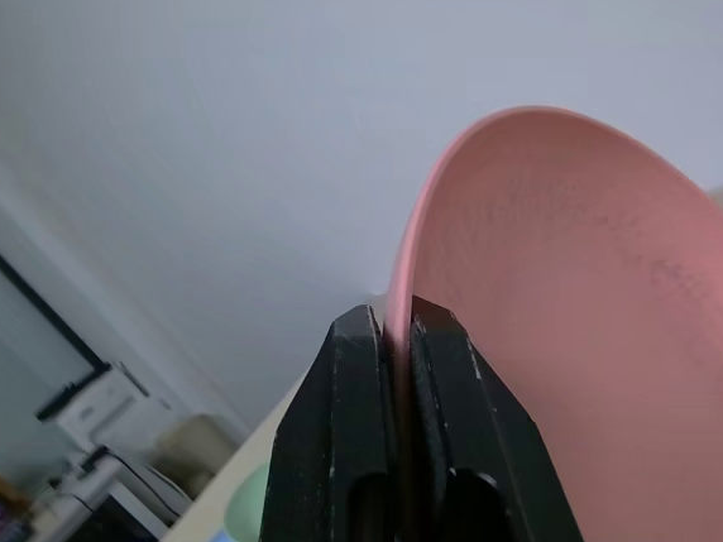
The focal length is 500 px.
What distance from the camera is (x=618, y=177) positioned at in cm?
18.7

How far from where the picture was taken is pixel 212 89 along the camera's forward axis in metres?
0.876

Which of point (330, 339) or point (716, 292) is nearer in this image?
point (330, 339)

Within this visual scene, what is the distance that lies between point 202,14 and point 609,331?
0.850 metres

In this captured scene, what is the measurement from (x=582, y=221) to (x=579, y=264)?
16mm

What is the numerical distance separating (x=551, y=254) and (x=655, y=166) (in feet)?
0.212

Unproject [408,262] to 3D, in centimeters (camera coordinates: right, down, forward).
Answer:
(0.8, -0.2, 9.0)

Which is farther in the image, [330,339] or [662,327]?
[662,327]

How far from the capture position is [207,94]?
35.01 inches

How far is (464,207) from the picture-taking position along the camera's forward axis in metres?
0.134

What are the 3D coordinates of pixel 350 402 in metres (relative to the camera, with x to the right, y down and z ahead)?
(-0.001, 0.018, 0.067)

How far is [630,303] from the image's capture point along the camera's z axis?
0.600 ft

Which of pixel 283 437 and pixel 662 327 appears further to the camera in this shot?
pixel 662 327

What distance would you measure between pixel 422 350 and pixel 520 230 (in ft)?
0.298

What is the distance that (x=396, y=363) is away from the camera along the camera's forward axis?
0.256 feet

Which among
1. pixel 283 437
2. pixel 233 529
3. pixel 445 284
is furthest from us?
pixel 233 529

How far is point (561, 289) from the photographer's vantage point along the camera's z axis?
0.163 meters

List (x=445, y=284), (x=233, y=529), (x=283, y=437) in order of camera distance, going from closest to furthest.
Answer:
(x=283, y=437)
(x=445, y=284)
(x=233, y=529)

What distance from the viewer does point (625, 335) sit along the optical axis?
0.576 feet

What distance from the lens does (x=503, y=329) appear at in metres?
0.137

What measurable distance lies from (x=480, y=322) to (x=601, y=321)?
6.5 cm

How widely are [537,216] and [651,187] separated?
64mm

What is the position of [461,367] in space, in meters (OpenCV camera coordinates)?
(0.014, 0.014, 0.071)
